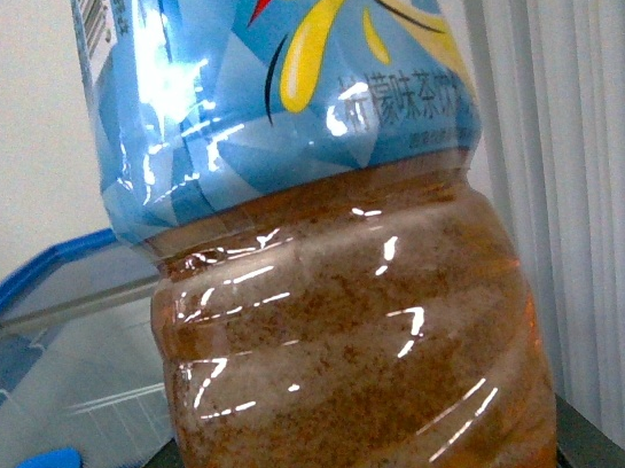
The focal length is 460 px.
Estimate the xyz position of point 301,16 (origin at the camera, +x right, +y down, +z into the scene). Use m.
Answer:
(-0.002, -0.032, 0.068)

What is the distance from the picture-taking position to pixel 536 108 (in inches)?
22.70

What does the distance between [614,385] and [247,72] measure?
0.715 meters

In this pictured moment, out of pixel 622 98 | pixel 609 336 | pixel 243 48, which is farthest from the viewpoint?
pixel 609 336

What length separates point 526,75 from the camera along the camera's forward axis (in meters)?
0.574

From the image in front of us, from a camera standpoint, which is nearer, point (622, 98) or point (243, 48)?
point (243, 48)

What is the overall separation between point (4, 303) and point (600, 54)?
0.921 meters

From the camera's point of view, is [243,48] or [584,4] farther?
[584,4]

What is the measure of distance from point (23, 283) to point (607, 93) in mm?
940

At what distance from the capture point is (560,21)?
472 millimetres

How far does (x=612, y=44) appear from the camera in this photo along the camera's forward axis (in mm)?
406

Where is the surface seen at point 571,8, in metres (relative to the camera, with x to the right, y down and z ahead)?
(0.262, -0.228, 0.448)

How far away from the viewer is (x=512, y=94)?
63.0 cm

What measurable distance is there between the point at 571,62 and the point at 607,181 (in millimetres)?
133

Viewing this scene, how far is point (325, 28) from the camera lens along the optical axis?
0.068 meters

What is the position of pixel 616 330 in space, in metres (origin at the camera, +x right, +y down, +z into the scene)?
(0.376, 0.120, 0.543)

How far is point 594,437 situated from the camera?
0.067 metres

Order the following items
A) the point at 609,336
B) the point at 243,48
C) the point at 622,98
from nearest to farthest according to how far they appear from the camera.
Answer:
1. the point at 243,48
2. the point at 622,98
3. the point at 609,336

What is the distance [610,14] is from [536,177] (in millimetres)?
265

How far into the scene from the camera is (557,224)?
0.609 metres

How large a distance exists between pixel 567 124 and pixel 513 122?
14.0cm

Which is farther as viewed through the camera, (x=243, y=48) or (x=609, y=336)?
(x=609, y=336)

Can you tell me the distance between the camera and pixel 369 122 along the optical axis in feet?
0.219
